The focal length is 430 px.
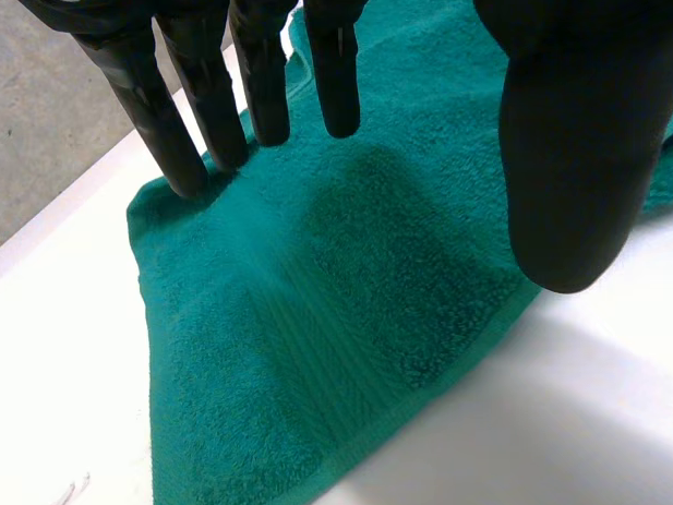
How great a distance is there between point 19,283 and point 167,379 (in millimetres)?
347

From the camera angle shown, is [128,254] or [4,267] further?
[4,267]

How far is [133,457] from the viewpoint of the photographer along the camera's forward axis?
0.190 metres

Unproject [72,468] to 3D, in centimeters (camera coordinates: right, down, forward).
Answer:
(-12.8, 10.5, 20.5)

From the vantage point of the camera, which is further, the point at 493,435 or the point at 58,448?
the point at 58,448

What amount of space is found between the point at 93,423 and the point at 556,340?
0.731 ft

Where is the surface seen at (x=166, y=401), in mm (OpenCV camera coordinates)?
(-78, 68, 194)

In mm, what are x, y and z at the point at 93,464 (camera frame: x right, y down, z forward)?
(-115, 100, 201)

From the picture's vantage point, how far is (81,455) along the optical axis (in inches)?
8.22

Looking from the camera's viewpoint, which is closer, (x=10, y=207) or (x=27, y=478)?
(x=27, y=478)

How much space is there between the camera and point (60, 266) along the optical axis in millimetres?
407

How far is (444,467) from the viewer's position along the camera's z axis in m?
0.132

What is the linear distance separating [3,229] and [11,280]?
215mm

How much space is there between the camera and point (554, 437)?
128mm

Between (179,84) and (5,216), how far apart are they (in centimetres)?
32.7

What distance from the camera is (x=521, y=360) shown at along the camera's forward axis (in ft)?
0.475

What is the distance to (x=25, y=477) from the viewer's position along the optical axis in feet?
0.719

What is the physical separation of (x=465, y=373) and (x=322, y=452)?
5.7 centimetres

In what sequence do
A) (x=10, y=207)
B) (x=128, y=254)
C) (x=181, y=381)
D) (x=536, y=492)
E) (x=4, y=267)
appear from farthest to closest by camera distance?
(x=10, y=207), (x=4, y=267), (x=128, y=254), (x=181, y=381), (x=536, y=492)

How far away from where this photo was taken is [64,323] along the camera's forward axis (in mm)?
316

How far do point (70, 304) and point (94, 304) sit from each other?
0.039 meters

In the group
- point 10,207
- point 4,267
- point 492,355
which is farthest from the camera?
point 10,207

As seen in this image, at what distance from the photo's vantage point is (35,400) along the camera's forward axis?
26.4 centimetres
